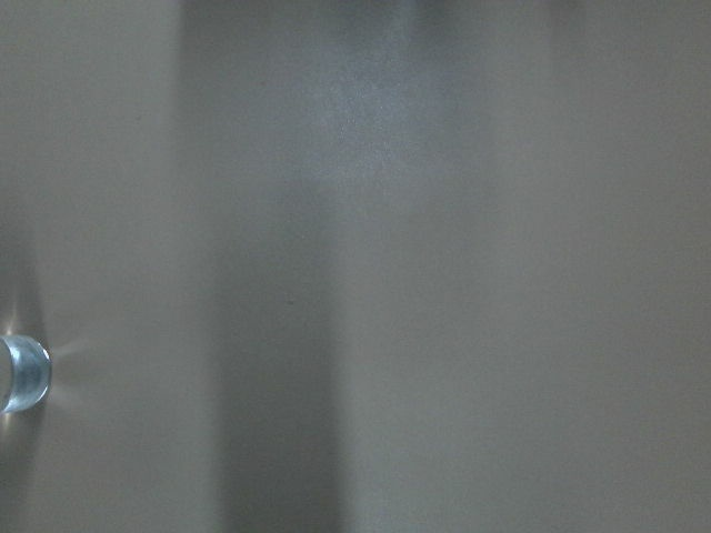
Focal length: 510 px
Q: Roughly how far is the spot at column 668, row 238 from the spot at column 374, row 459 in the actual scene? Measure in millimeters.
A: 280
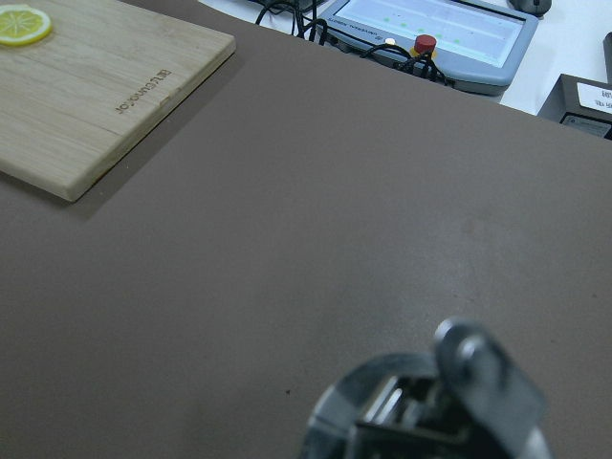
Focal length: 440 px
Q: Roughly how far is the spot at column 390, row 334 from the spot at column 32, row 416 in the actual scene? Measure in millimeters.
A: 209
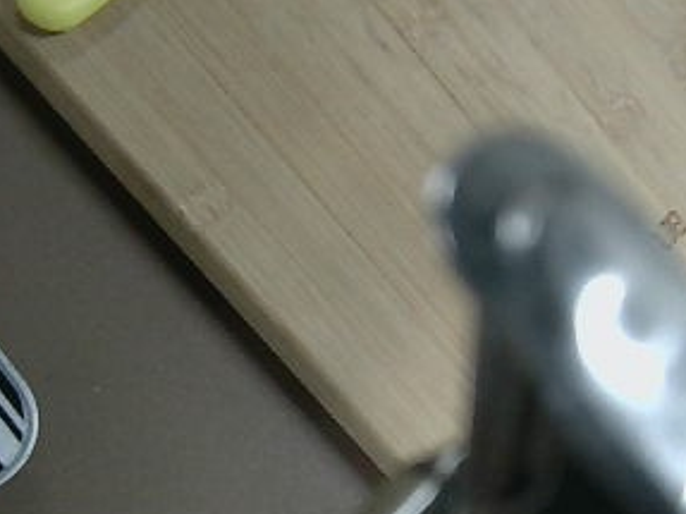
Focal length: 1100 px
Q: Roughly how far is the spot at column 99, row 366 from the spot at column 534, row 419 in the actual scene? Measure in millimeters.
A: 229
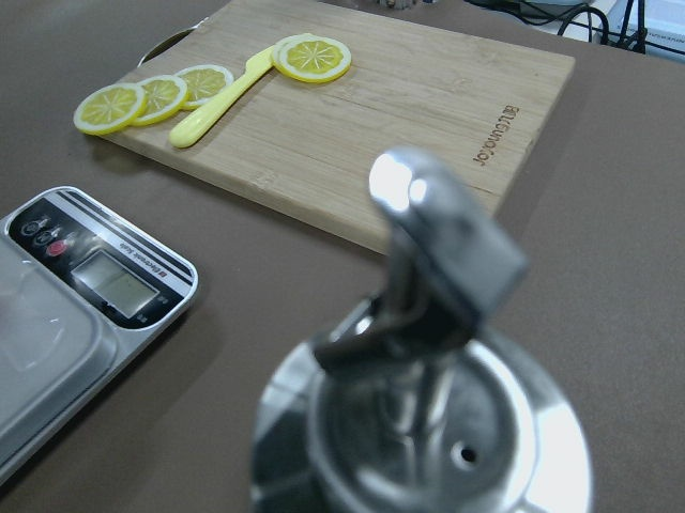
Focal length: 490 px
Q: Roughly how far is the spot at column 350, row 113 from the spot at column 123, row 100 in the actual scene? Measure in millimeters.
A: 176
